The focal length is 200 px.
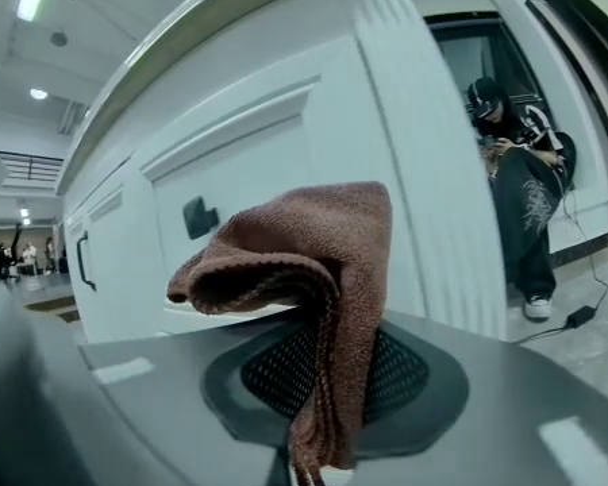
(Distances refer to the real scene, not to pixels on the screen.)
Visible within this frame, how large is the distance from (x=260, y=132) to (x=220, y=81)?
77 millimetres

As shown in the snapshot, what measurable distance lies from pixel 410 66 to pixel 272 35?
0.125 metres

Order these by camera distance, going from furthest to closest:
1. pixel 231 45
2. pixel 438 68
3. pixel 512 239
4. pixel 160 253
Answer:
pixel 512 239 > pixel 160 253 > pixel 231 45 > pixel 438 68

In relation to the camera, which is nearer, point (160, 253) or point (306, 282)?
point (306, 282)

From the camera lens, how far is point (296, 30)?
115 millimetres

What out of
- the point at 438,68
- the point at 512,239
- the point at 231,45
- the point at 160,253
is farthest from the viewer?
the point at 512,239

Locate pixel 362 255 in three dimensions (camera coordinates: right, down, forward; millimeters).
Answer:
(24, 6, 82)

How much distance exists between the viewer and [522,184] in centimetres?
42.4

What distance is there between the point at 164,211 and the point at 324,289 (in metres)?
0.208

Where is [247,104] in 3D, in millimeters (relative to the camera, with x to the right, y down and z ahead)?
(-48, -104, 136)

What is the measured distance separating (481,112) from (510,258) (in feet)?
2.447

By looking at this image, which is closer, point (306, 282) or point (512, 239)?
point (306, 282)

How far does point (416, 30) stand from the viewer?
0.078 m

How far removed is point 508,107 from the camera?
1.817ft

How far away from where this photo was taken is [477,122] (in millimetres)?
704

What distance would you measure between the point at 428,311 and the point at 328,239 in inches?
3.34

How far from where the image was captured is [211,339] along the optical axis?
0.077 meters

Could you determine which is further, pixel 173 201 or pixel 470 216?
pixel 173 201

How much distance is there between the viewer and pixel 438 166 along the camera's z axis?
0.310 feet

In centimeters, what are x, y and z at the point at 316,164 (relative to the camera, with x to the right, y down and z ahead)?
(0.7, -5.1, 12.6)

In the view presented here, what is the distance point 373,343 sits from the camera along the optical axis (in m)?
0.084

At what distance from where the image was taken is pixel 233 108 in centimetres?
14.2

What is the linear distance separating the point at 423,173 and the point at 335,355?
4.18 inches
